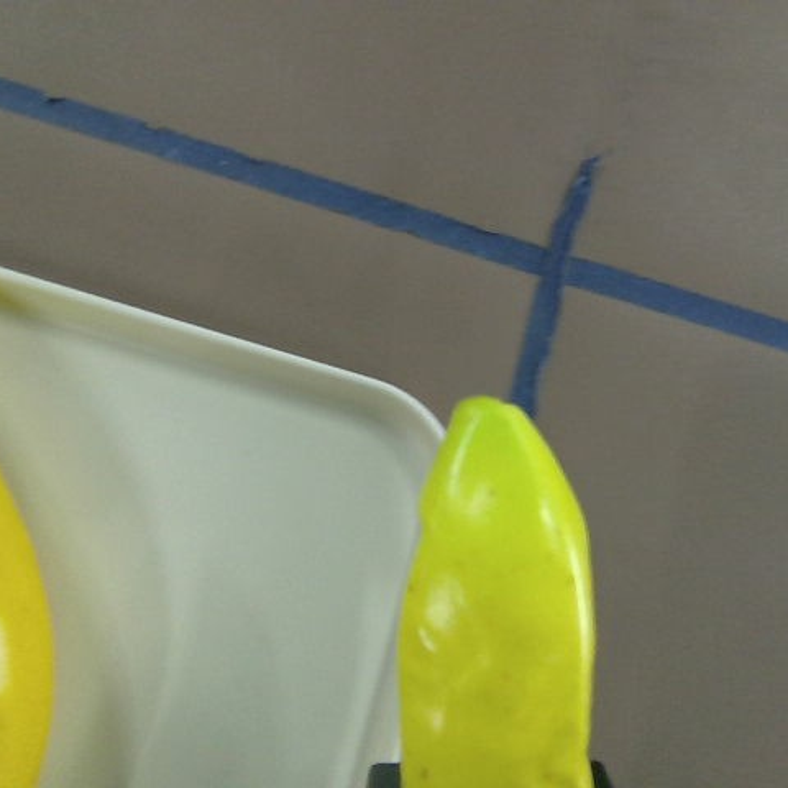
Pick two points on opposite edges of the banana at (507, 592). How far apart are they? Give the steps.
Actual size ≈ 3.6 cm
Opposite edges: (406, 592), (591, 592)
Size in pixels = 591 − 406 = 185 px
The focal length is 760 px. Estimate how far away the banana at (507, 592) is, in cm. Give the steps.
Distance from the camera = focal length × actual size / size in pixels = 760 × 3.6 / 185 = 14.8 cm
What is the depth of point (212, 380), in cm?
23.0
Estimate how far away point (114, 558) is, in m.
0.222
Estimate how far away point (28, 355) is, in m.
0.226
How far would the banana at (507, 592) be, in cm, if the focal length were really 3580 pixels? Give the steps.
Distance from the camera = focal length × actual size / size in pixels = 3580 × 3.6 / 185 = 69.7 cm
